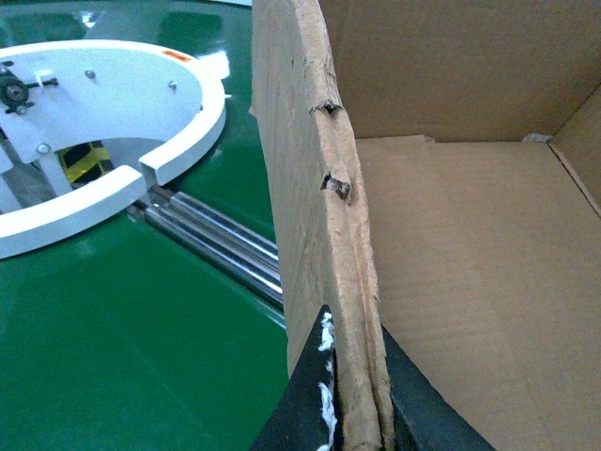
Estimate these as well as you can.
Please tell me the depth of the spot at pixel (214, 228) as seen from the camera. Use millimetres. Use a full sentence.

Looking through the camera, the spot at pixel (214, 228) is about 499 millimeters away.

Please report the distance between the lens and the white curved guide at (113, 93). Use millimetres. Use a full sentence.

The white curved guide at (113, 93) appears at a camera distance of 887 millimeters.

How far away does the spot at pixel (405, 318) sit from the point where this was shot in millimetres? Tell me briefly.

The depth of the spot at pixel (405, 318) is 269 millimeters.

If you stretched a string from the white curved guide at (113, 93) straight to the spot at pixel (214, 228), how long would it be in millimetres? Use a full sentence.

The direct distance between the white curved guide at (113, 93) and the spot at pixel (214, 228) works out to 609 millimeters.

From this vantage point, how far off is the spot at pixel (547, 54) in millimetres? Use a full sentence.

As far as I can tell, the spot at pixel (547, 54) is 302 millimeters from the camera.

